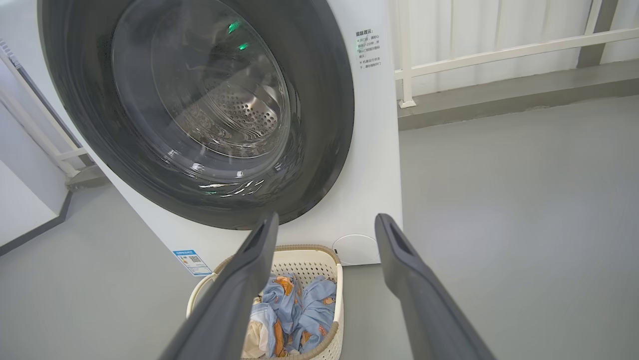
which one is more distant the point at x=495, y=21 or the point at x=562, y=346 the point at x=495, y=21
What's the spatial distance between the point at x=47, y=328 and the point at x=143, y=155? about 26.5 inches
The point at x=488, y=64 vs the point at x=47, y=328: is the first one farther from the camera? Write 1 for yes and 0 for no. 1
Now find how far the point at x=495, y=21 is from the point at x=562, y=346. about 44.6 inches
Is the point at x=143, y=155 nearer than 11 inches to the camera or not? Write 1 for yes and 0 for no. 0
